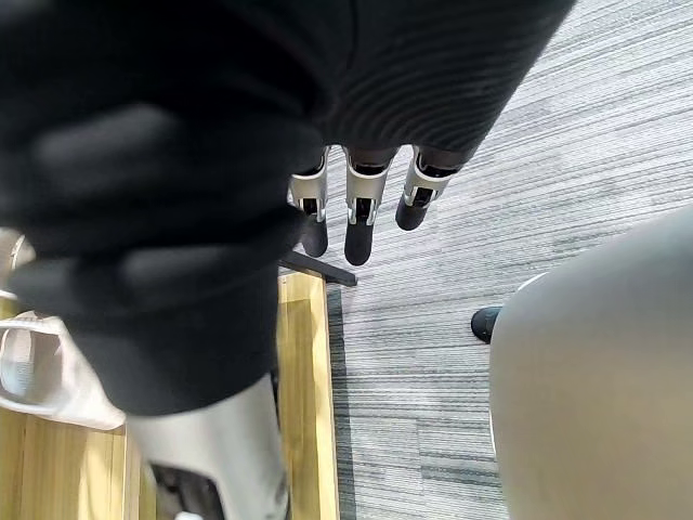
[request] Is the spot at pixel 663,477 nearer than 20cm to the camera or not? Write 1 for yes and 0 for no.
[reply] 1
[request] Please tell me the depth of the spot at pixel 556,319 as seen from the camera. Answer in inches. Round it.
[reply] 5
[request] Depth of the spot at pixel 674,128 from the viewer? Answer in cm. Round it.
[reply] 46
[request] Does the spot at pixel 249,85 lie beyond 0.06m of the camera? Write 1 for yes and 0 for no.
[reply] 0
